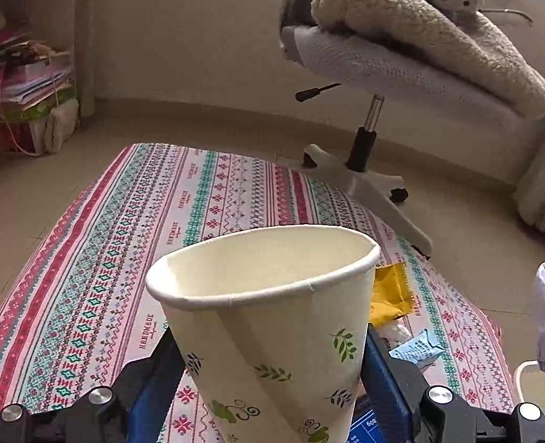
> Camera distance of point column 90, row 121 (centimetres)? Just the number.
119.1
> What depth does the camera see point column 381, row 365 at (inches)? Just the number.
3.4
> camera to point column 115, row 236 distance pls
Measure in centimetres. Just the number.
38.4
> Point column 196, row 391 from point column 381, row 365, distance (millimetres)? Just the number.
224
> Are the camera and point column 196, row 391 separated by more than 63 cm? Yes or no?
no
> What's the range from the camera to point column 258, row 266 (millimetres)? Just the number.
129
